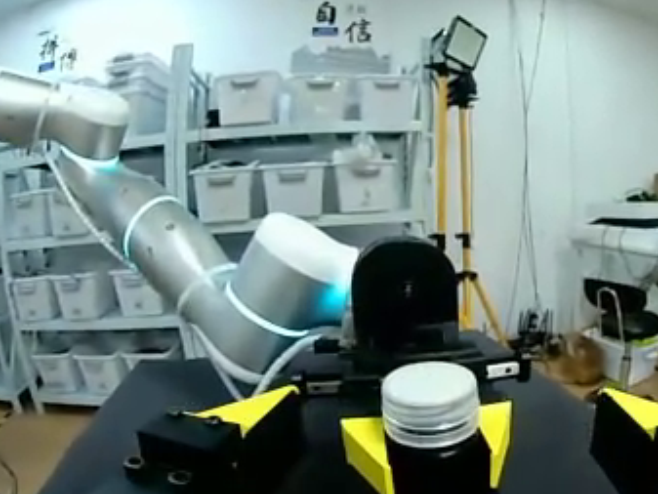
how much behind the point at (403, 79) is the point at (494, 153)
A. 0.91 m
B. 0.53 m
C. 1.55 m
B
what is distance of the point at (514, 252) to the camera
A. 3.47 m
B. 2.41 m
B
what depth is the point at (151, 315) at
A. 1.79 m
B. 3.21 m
A
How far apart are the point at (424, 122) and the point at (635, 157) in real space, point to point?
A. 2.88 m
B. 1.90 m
B
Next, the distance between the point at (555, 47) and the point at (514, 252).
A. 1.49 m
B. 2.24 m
A
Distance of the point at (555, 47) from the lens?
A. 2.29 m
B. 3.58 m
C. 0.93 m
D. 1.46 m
A
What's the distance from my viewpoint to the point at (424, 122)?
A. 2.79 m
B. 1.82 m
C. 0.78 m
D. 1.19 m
B
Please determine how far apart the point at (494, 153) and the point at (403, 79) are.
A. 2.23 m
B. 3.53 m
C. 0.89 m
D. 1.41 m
C
